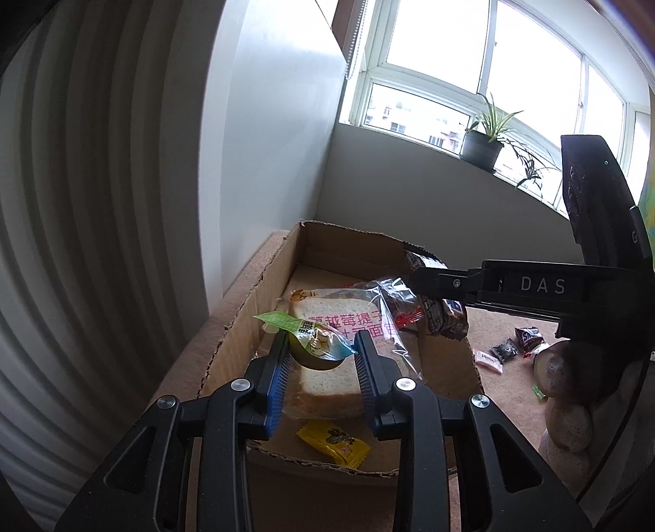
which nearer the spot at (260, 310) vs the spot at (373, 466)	the spot at (373, 466)
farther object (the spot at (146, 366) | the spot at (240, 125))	the spot at (146, 366)
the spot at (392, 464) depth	13.4 cm
